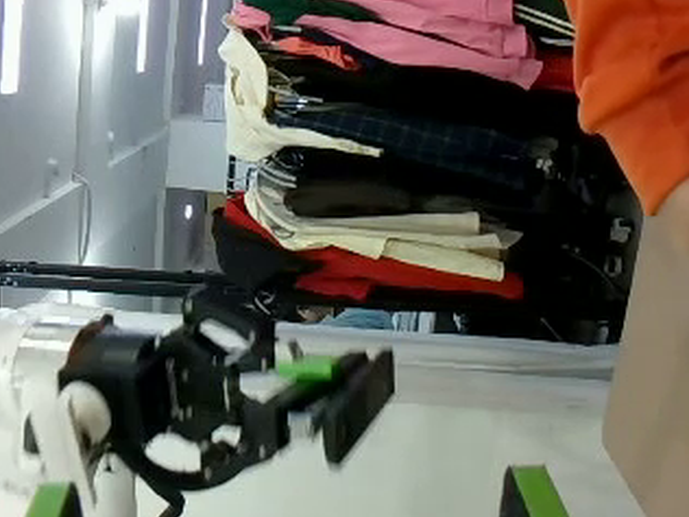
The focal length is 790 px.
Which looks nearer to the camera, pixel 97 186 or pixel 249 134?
pixel 249 134

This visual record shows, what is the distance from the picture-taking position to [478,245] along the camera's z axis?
2.02 m

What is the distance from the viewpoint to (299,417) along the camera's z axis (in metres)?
0.49

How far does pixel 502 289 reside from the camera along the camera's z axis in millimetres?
2113

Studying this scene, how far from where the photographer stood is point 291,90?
5.944 ft

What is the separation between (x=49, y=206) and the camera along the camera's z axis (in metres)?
3.41

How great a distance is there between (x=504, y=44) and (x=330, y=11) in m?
0.40

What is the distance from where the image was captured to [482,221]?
6.614 ft

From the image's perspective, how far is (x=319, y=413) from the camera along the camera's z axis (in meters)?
0.48

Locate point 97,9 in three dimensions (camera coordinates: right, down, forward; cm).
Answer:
(-125.2, -127.9, 377.7)

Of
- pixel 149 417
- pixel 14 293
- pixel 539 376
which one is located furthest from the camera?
pixel 14 293

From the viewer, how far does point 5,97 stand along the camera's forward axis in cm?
287.0

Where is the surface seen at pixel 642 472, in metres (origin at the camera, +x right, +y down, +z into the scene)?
(0.350, 0.247, 0.857)

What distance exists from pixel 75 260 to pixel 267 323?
351.9 cm

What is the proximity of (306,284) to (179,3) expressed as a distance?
3.81m

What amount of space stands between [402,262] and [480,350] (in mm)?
449

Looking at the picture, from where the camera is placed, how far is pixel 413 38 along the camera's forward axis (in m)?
1.70

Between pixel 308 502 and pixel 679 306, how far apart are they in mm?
1426

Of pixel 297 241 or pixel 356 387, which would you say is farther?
pixel 297 241

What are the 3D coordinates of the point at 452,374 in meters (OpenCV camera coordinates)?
(0.302, 0.320, 2.173)

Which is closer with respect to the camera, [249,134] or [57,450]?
[57,450]

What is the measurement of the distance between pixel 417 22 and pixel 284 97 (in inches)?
13.95

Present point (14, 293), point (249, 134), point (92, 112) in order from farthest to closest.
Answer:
point (92, 112)
point (14, 293)
point (249, 134)
